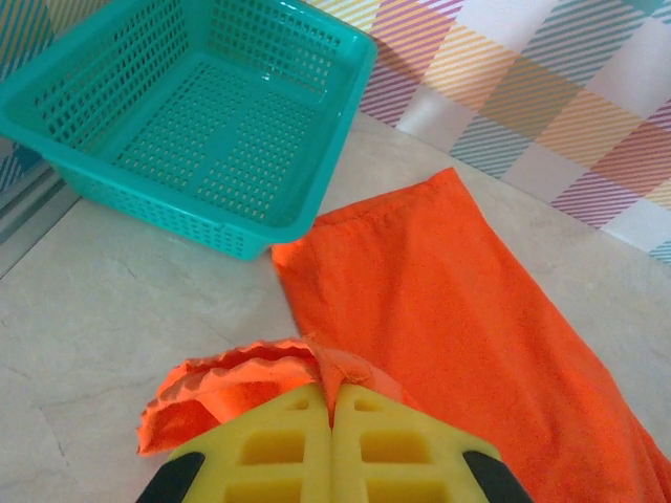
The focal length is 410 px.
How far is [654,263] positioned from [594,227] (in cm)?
10.7

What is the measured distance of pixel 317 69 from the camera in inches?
21.54

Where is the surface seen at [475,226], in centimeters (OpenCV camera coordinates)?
(18.7, -3.3, 52.6)

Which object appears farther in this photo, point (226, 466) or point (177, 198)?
point (177, 198)

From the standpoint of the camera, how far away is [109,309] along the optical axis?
1.157 ft

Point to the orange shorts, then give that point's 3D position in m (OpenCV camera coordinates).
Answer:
(473,314), at (0.157, 0.068, 0.447)

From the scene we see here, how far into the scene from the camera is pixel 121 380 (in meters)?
0.33

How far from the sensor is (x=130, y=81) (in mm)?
442

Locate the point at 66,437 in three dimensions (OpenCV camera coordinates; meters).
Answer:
(-0.192, 0.135, 0.297)

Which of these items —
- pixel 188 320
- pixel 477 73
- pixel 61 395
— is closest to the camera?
pixel 61 395

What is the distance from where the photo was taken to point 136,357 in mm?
339

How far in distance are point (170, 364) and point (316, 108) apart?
0.39 m

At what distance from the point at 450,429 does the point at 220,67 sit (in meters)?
0.59

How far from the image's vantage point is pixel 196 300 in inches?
14.98

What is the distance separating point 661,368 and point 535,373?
0.21 m

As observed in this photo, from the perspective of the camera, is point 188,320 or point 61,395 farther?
point 188,320

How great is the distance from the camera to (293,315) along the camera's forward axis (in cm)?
40.1

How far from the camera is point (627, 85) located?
473 mm
